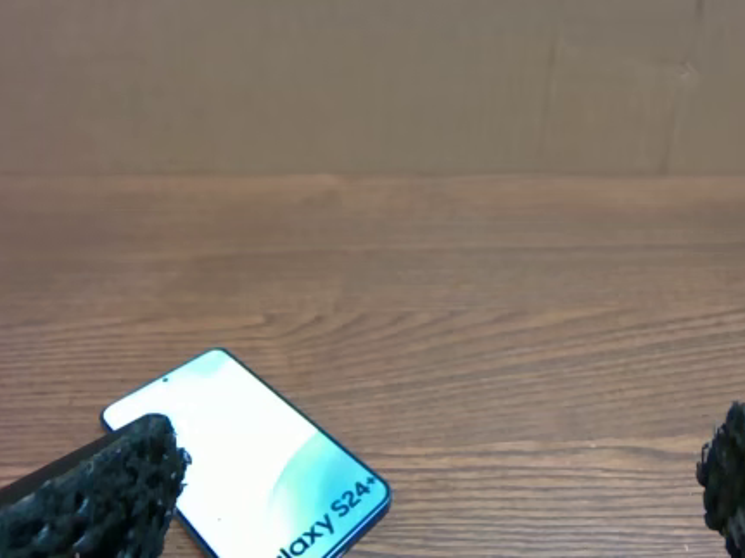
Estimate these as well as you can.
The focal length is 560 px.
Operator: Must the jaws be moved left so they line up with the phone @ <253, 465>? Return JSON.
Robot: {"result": true}
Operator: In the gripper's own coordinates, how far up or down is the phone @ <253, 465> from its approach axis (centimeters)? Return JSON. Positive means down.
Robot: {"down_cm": 14.5}
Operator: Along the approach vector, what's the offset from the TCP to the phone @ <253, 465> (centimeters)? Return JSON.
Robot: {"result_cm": 12.9}
